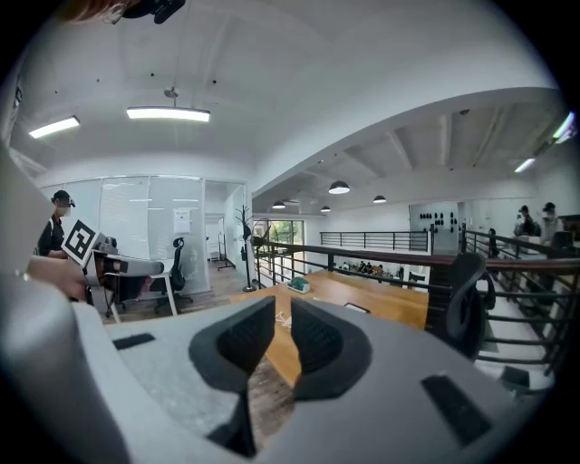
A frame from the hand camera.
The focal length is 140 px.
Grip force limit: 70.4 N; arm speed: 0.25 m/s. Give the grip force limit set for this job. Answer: 70.4 N
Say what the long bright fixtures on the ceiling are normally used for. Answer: They are normally used to light up the room.
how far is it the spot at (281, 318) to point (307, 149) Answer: About 185 cm.
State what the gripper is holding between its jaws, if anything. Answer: The gripper isn't holding anything between its jaws.
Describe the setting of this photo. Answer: It is an indoor office on an upper level, with white walls, desks and glass partitions.
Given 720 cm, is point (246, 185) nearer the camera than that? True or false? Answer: True.
